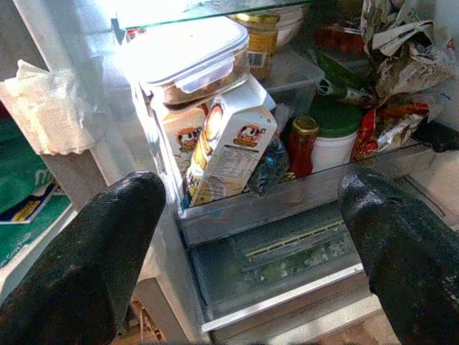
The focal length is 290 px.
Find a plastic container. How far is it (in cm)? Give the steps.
Pixel: (338, 120)
Opposite edges: (334, 102), (339, 164)
Size in pixels = sqrt((339 - 334)^2 + (164 - 102)^2) = 62 px
True size ≈ 9.7 cm
Distance = focal length * true size / size in pixels = 290 * 9.7 / 62 = 45.4 cm
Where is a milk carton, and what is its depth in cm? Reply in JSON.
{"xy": [237, 134], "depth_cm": 35.8}
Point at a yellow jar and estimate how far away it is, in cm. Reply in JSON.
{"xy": [260, 23], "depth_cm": 37.5}
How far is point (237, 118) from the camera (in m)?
0.345
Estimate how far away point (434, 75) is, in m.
0.416
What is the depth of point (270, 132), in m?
0.368
